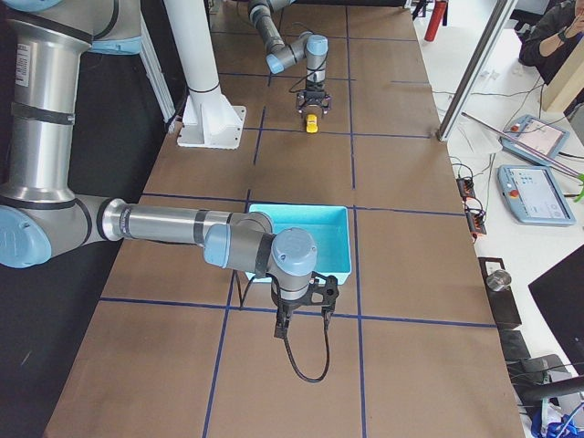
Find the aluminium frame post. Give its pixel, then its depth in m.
(502, 14), 1.016 m
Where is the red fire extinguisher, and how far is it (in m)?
(431, 34), 2.087 m
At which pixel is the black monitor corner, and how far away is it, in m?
(559, 291), 0.898 m
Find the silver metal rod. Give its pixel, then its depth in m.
(525, 145), 1.497 m
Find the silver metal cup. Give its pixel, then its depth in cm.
(496, 280), 108.0 cm
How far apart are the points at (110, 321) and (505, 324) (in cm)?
120.9
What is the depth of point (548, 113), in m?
1.704
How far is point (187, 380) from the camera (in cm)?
91.0
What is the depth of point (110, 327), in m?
0.991
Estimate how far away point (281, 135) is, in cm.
145.8
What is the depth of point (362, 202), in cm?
125.6
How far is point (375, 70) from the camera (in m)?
1.750
